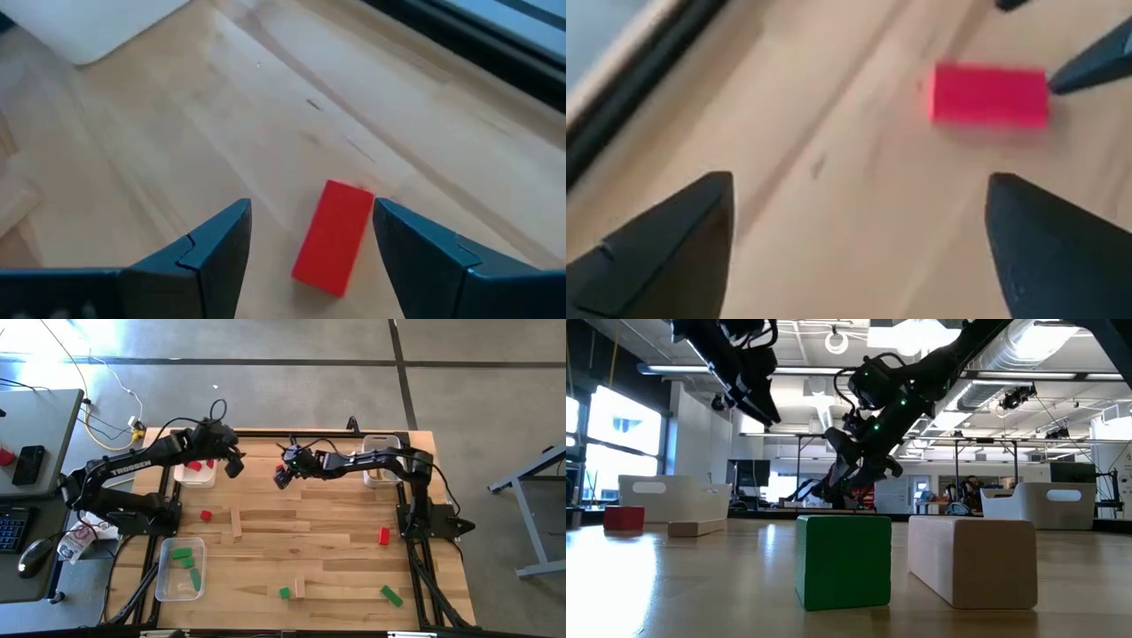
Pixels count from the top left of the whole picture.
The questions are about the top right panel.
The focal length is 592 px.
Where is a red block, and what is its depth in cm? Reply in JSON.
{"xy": [989, 95], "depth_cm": 31.7}
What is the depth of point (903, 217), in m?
0.304
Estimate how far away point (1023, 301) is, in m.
0.092
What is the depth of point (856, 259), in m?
0.297
